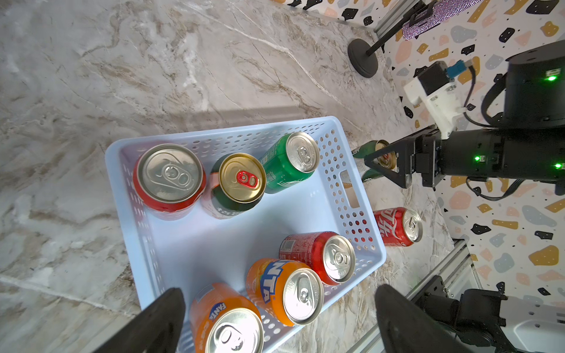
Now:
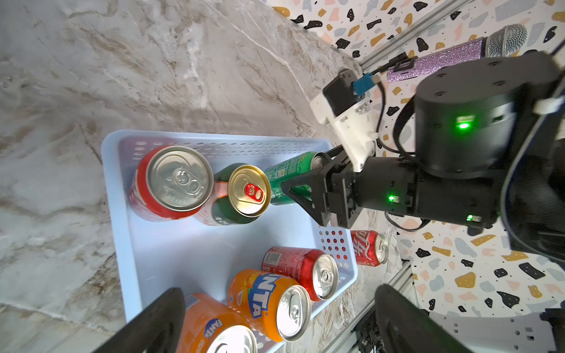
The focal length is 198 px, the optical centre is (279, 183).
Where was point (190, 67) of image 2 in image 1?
[188, 75]
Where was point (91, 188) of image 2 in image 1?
[114, 196]
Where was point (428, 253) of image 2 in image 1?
[488, 229]
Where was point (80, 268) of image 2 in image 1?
[112, 265]
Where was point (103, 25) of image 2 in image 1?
[109, 55]
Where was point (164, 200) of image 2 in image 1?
[158, 195]
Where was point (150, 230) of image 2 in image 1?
[167, 228]
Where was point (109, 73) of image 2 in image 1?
[118, 95]
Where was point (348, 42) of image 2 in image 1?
[356, 10]
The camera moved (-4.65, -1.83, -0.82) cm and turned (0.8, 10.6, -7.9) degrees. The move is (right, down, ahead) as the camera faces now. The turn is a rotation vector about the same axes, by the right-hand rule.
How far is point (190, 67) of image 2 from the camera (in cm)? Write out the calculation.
Match in image 1: (188, 75)
Lens distortion: small, but non-square pixels can throw off triangulation
Depth ≈ 31.2 cm
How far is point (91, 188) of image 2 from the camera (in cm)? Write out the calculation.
Match in image 1: (114, 196)
Lens distortion: small
Corrected for the turn = (114, 196) rotated by (-0.8, -10.6, 7.9) degrees = (39, 171)
Shift in x = 39 - 91 = -52 px
Pixels from centre = 39 - 279 = -240 px
Depth = (focal length * move right - pixels from centre * move ahead) / shift = (198 * (-4.65) - (-240) * (-0.82)) / (-52) = (-920.7 - 196.8) / (-52) = -1117.5 / (-52) = 21.5 cm
